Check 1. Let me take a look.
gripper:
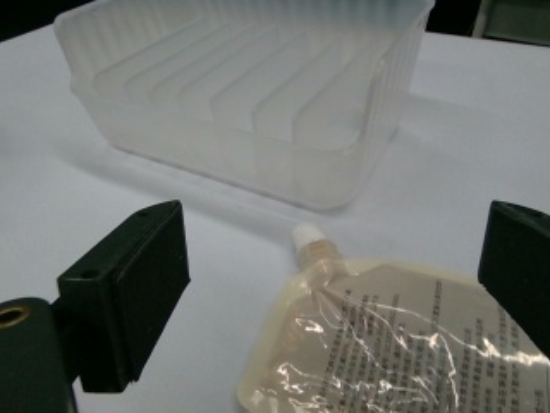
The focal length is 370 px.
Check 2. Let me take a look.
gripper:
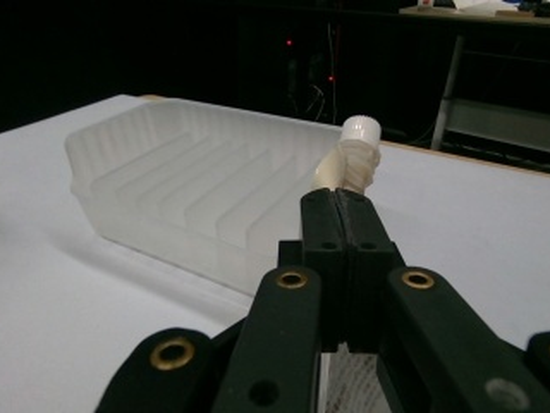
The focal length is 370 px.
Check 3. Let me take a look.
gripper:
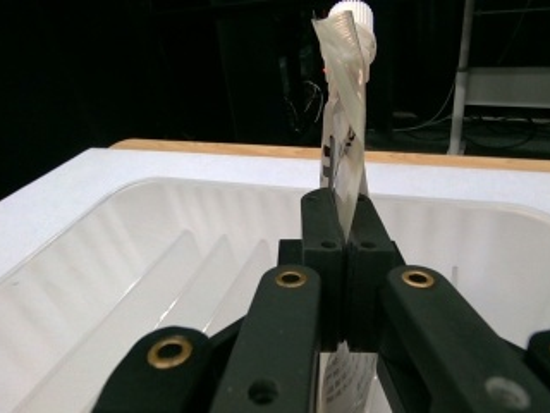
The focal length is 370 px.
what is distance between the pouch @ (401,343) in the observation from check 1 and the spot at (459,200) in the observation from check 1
The actual distance between the pouch @ (401,343) in the observation from check 1 and the spot at (459,200) in the observation from check 1 is close to 11.4 cm.
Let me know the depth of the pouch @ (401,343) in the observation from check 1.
The camera is separated from the pouch @ (401,343) in the observation from check 1 by 15.2 cm.
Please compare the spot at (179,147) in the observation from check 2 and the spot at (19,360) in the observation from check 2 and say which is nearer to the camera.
Looking at the spot at (179,147) in the observation from check 2 and the spot at (19,360) in the observation from check 2, the camera sits closer to the spot at (19,360) in the observation from check 2.
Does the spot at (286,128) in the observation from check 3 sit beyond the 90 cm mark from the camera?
yes
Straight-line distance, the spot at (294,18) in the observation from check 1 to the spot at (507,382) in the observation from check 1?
The distance of the spot at (294,18) in the observation from check 1 from the spot at (507,382) in the observation from check 1 is about 27.5 cm.
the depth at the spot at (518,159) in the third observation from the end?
The distance from the camera to the spot at (518,159) in the third observation from the end is 24.9 cm.
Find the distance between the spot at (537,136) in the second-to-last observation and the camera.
Seen from the camera, the spot at (537,136) in the second-to-last observation lies at a depth of 152.2 cm.
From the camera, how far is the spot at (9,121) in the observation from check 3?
The z-distance from the camera to the spot at (9,121) in the observation from check 3 is 104.9 cm.
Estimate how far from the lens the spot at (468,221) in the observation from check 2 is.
The distance between the camera and the spot at (468,221) in the observation from check 2 comes out to 35.9 cm.
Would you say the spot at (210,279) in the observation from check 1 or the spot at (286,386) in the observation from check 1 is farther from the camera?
For the spot at (210,279) in the observation from check 1 versus the spot at (286,386) in the observation from check 1, the deeper object is the spot at (210,279) in the observation from check 1.
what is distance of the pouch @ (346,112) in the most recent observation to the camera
The range from the camera to the pouch @ (346,112) in the most recent observation is 9.0 cm.
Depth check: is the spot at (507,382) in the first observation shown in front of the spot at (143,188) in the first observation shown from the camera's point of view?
yes
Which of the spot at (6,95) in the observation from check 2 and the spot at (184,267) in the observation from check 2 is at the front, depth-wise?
Of the two, the spot at (6,95) in the observation from check 2 and the spot at (184,267) in the observation from check 2, the one nearest the camera is the spot at (184,267) in the observation from check 2.
